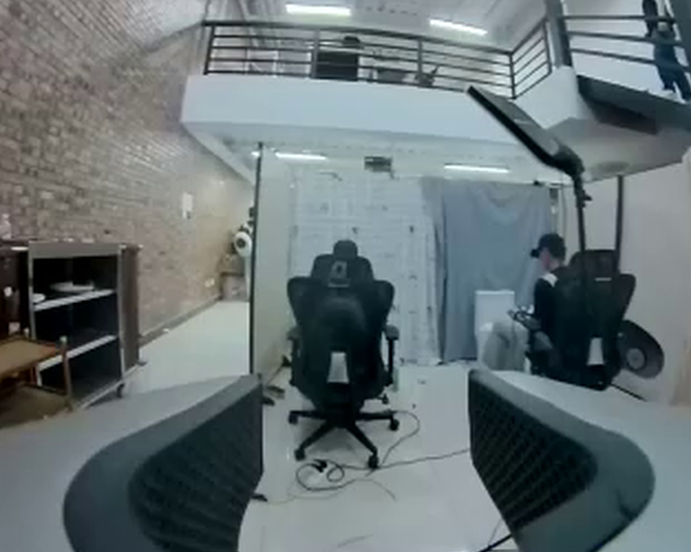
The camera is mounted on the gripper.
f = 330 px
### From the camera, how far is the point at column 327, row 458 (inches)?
65.5in

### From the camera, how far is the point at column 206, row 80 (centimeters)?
324.3cm

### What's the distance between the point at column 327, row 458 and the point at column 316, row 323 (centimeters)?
72.1cm

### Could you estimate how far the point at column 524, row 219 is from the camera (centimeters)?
289.3cm

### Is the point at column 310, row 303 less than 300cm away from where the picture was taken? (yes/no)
yes

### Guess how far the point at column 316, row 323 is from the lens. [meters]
1.566m

